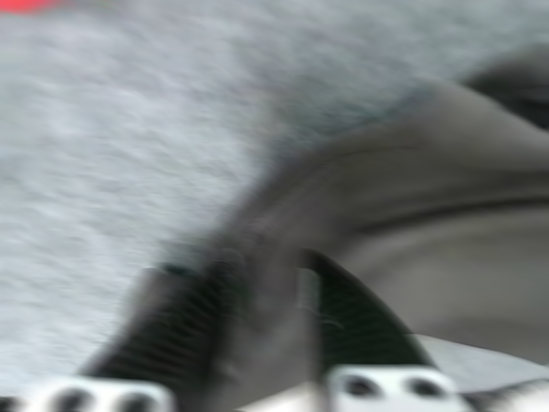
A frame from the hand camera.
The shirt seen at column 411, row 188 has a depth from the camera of 6 inches.
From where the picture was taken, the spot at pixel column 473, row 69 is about 5 inches away.
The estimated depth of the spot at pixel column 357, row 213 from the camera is 6 inches.
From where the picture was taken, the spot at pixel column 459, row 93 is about 5 inches away.
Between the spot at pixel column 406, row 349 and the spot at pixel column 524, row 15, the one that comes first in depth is the spot at pixel column 406, row 349.
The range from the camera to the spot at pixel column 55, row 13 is 4 inches.
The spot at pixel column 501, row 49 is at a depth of 5 inches.
